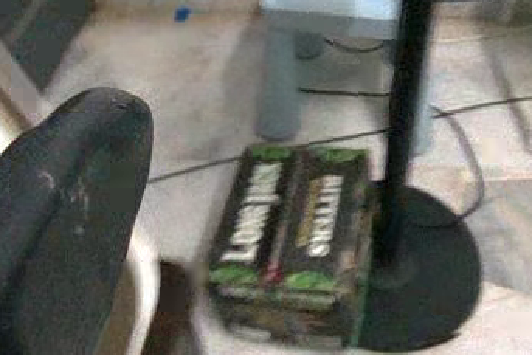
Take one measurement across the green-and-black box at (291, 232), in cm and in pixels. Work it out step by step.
Real size ≈ 26.0 cm
Endpoints: (277, 342), (303, 145)
Size in the image = √((303 - 277)² + (342 - 145)²) = 199 px
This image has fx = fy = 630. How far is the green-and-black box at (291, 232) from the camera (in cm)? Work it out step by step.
Distance from the camera = focal length × real size / size in the image = 630 × 26.0 / 199 = 82.3 cm
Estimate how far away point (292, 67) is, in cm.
105.2
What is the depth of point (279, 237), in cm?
79.1
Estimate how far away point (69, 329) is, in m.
0.072
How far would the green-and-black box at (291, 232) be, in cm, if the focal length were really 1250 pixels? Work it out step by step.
Distance from the camera = focal length × real size / size in the image = 1250 × 26.0 / 199 = 163.3 cm
